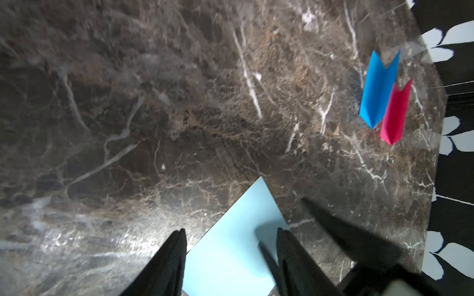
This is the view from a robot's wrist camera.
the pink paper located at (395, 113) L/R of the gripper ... right
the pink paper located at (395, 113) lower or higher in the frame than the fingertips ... higher
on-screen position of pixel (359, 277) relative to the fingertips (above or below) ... below
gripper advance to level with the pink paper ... 27.2 centimetres
